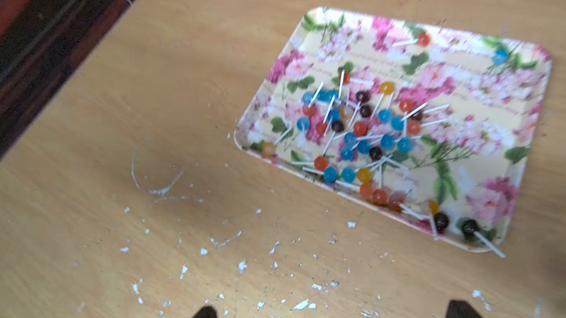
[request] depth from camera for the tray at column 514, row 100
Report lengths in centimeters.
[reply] approx. 30.7 cm
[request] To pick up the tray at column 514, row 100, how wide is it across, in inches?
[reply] approx. 11.7 in
